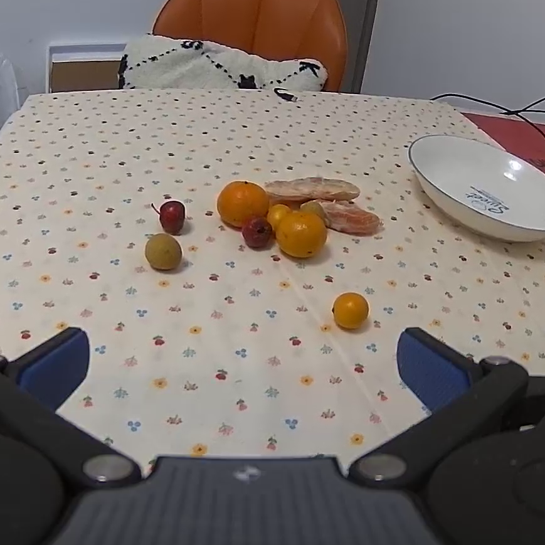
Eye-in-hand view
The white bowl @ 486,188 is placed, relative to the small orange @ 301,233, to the right in this shot.
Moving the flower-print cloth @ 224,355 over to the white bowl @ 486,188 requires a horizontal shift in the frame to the right.
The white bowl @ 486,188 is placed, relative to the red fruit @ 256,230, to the right in this shot.
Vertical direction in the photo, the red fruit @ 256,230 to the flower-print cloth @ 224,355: down.
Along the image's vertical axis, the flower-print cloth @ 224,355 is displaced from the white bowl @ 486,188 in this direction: down.
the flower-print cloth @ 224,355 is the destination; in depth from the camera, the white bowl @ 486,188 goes closer
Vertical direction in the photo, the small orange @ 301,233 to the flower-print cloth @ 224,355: down.
